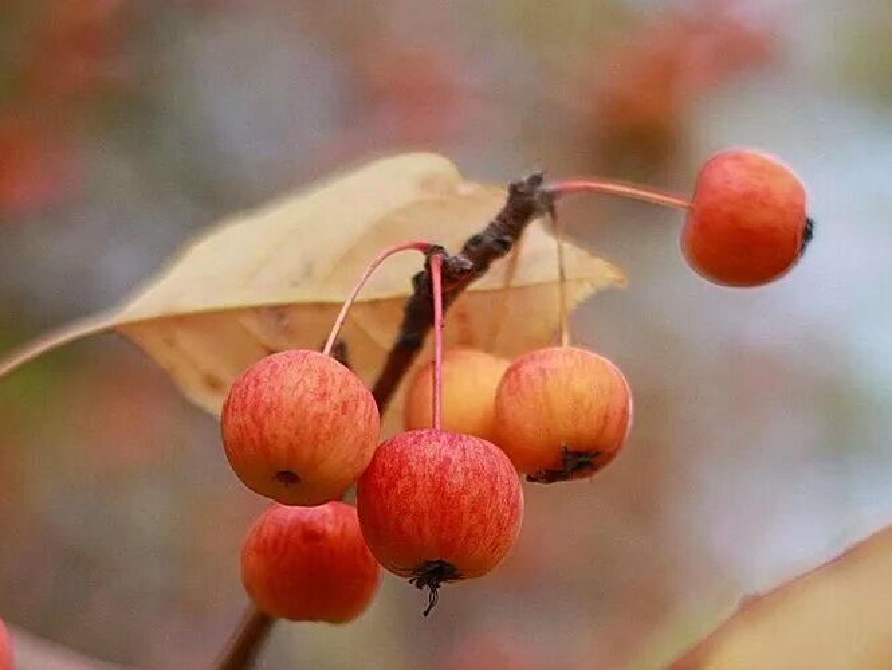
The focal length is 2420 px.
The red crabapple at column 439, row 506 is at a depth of 218 millimeters.
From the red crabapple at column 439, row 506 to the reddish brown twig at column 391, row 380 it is 25 millimeters.
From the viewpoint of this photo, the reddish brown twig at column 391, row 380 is 240 millimeters away.
